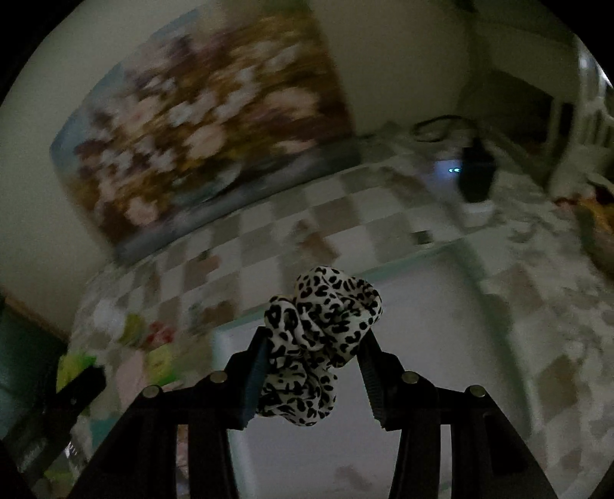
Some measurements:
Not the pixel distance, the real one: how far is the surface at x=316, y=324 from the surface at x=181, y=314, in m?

0.315 meters

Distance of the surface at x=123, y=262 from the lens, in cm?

49.2 centimeters

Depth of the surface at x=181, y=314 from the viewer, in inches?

13.2 inches

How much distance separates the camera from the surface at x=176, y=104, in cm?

27.2 centimeters

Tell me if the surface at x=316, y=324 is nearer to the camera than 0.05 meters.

no

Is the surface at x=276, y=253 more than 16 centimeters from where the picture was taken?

yes

